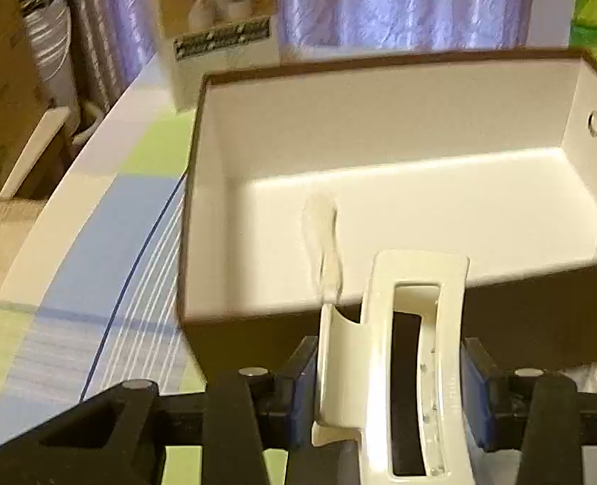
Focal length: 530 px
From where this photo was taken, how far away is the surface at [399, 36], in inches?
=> 58.0 in
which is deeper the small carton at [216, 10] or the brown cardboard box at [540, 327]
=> the small carton
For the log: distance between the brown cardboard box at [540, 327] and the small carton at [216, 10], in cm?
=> 44.8 cm
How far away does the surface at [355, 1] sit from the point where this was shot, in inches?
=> 56.6 in
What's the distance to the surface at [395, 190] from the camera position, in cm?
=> 46.9 cm
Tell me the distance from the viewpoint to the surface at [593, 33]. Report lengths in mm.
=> 527 mm
